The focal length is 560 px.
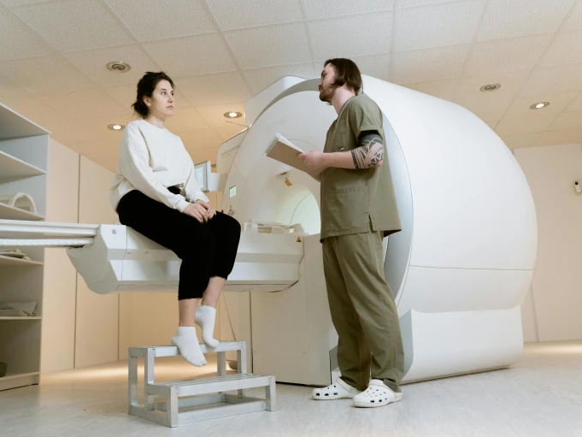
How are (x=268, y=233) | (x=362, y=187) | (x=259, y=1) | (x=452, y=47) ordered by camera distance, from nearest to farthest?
(x=362, y=187), (x=268, y=233), (x=259, y=1), (x=452, y=47)

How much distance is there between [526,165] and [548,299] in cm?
145

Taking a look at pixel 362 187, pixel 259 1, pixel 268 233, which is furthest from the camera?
pixel 259 1

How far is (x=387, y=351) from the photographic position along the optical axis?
81.8 inches

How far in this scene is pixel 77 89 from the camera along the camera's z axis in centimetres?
409

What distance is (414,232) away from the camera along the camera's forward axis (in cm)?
242

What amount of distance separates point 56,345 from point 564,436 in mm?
4236

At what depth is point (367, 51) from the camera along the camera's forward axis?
12.5ft

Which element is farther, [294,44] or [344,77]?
[294,44]

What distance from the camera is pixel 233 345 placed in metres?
2.08

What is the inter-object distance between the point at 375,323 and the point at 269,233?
2.36 ft

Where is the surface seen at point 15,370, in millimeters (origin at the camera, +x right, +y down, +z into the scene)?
(-1667, 921, 3354)

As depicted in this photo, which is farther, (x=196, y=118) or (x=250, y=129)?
(x=196, y=118)

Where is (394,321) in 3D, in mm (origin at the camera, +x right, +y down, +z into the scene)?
(389, 386, 2109)

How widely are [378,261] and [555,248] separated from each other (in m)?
4.49

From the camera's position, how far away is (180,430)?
5.56 feet

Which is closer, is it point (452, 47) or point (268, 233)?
point (268, 233)

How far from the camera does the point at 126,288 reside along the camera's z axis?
82.9 inches

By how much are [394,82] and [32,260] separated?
2.84 metres

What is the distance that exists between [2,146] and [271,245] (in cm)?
213

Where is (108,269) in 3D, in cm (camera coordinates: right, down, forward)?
(-65, 18, 199)

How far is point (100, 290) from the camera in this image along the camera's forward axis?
2.10 meters

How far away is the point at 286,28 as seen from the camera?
347 centimetres
